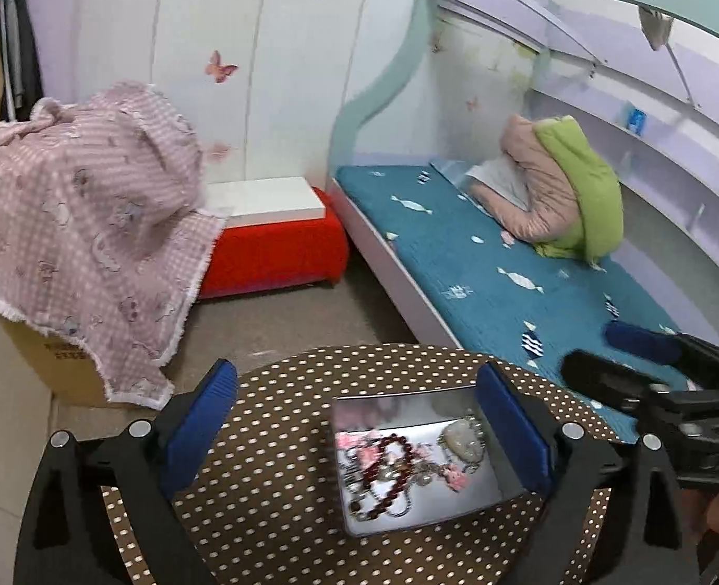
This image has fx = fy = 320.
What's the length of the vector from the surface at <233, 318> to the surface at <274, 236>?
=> Estimated: 36.9cm.
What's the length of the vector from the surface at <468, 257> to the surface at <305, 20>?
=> Estimated: 107.8cm.
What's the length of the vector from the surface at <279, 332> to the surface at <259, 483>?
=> Estimated: 101.3cm.
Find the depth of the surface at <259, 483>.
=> The surface at <259, 483> sits about 20.4cm away.
